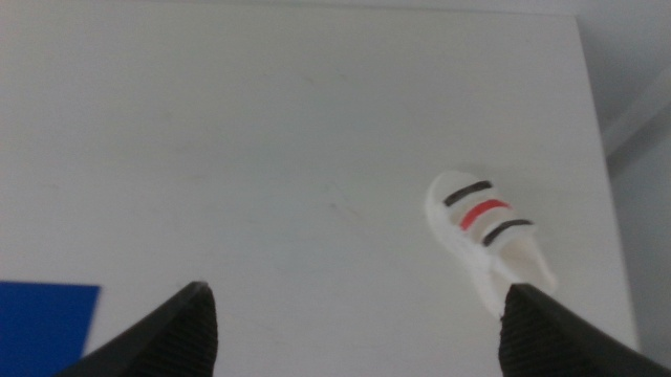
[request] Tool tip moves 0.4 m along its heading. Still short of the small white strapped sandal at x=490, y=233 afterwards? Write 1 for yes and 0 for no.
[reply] 0
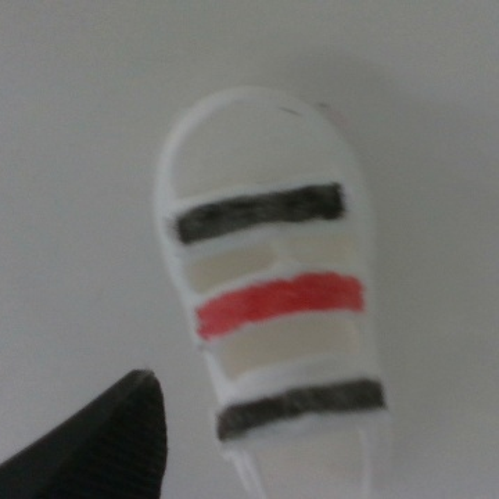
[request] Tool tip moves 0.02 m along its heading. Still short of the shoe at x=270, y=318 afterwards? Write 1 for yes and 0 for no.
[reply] 1
